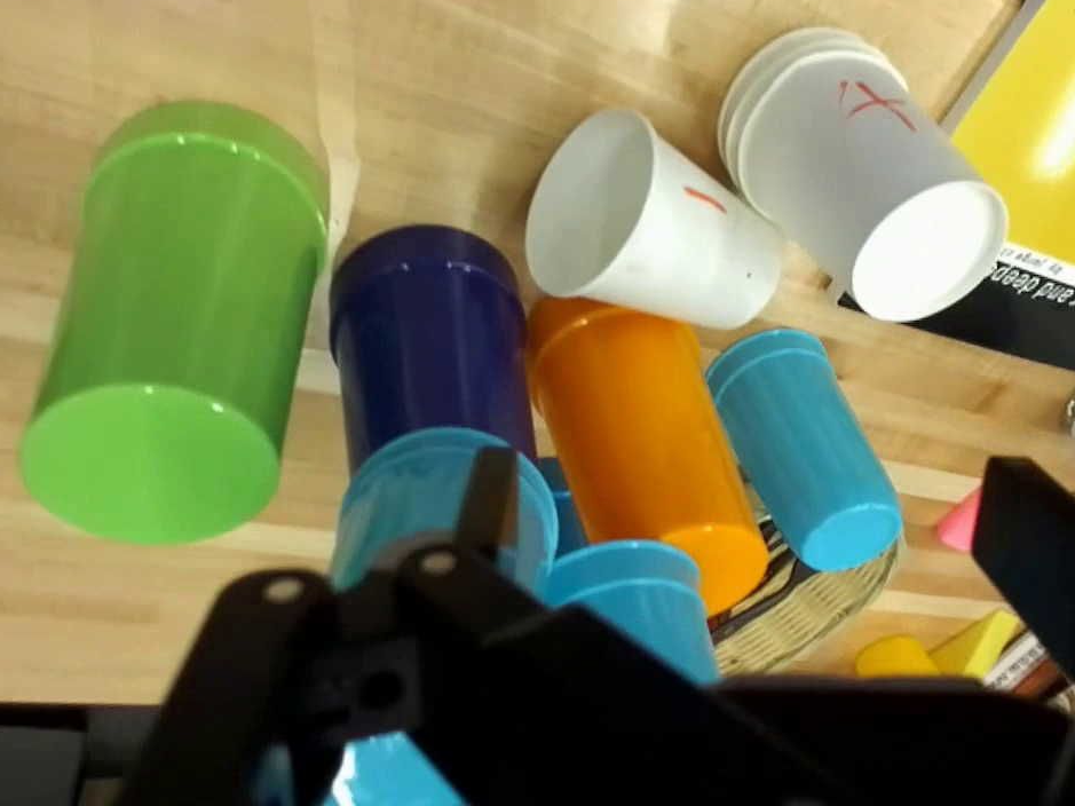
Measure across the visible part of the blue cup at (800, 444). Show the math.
Real size ≈ 13.1 cm
Edge pixels: (748, 338), (859, 563)
Size in the image = √((859 − 748)² + (563 − 338)²) = 251 px
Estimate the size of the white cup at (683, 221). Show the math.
Real size ≈ 10.9 cm
Edge pixels: (536, 191), (783, 242)
Size in the image = √((783 − 536)² + (242 − 191)²) = 252 px
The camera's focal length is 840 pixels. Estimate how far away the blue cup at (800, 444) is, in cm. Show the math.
Distance = focal length × real size ÷ size in the image = 840 × 13.1 ÷ 251 = 43.8 cm
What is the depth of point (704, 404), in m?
0.37
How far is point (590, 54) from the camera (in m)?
0.33
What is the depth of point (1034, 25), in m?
0.36
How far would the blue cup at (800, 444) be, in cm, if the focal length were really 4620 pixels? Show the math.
Distance = focal length × real size ÷ size in the image = 4620 × 13.1 ÷ 251 = 241.1 cm
